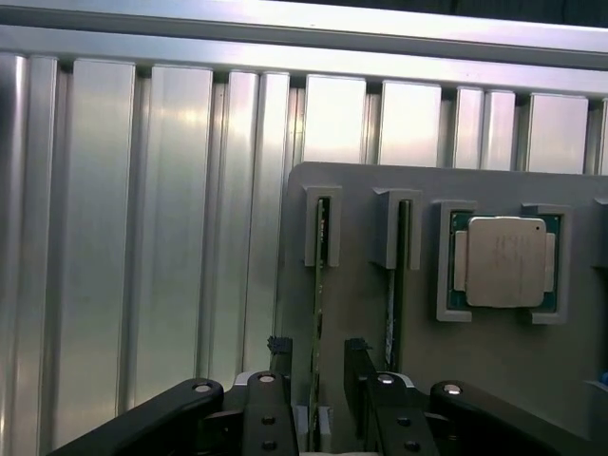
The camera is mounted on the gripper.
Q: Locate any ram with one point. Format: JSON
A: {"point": [321, 295]}
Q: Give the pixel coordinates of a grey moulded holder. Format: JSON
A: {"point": [361, 313]}
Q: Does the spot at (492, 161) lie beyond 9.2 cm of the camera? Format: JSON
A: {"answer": true}
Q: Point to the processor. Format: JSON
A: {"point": [503, 261]}
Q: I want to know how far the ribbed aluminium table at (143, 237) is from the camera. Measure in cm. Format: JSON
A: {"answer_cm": 19.2}
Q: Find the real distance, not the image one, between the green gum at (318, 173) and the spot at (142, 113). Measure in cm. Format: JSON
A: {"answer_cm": null}
